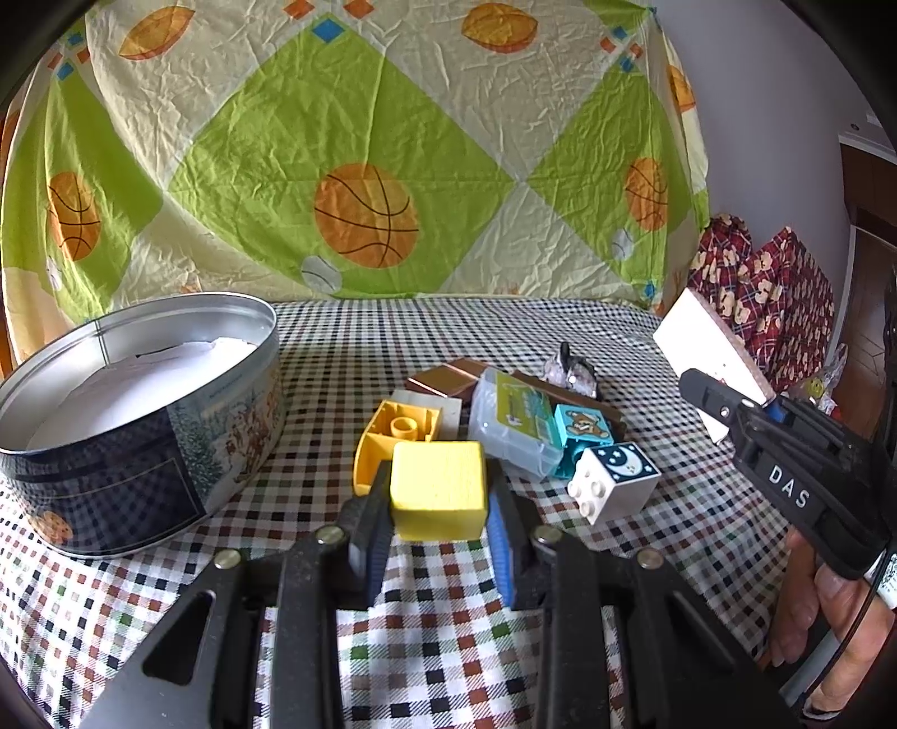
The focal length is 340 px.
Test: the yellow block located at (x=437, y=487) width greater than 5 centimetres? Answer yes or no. No.
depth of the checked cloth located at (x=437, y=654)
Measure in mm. Approx. 101 millimetres.
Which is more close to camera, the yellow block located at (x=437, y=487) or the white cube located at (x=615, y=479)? The yellow block.
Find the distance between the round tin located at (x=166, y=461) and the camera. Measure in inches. Approx. 4.5 inches.
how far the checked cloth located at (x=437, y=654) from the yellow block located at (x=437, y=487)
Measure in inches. Approx. 2.8 inches.
